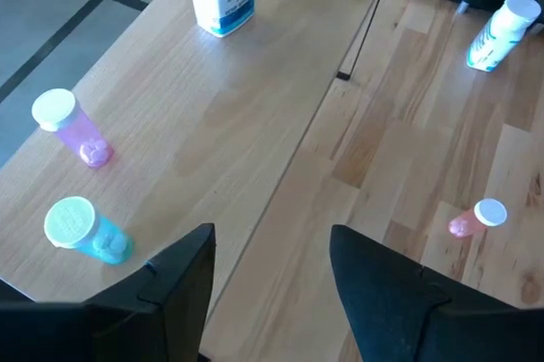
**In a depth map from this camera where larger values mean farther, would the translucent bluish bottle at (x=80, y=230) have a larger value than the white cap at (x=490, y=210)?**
No.

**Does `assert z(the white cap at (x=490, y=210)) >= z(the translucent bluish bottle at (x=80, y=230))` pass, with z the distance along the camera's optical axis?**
Yes.

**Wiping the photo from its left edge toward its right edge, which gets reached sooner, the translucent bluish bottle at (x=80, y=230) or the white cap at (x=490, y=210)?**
The translucent bluish bottle.

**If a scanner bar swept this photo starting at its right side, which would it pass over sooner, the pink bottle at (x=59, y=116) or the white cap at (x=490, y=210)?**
The white cap.

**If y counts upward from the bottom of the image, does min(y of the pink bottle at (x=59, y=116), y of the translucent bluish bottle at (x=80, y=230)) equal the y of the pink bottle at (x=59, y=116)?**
No.

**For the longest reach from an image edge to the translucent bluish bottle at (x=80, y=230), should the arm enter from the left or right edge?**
Right.

